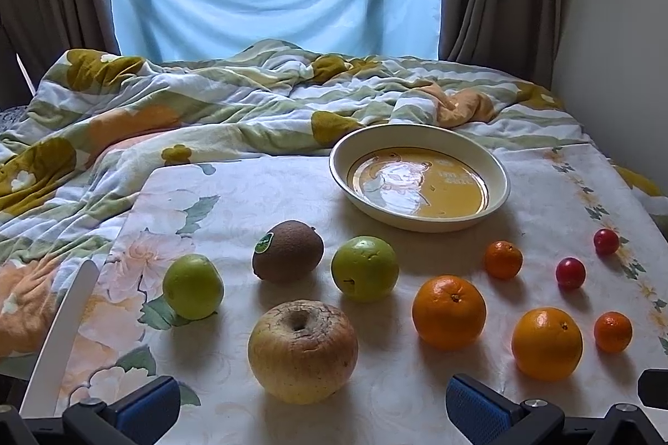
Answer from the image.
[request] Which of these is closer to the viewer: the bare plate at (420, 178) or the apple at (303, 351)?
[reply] the apple
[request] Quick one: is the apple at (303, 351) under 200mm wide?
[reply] yes
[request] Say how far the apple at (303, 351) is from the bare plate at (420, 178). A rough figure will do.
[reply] 290mm
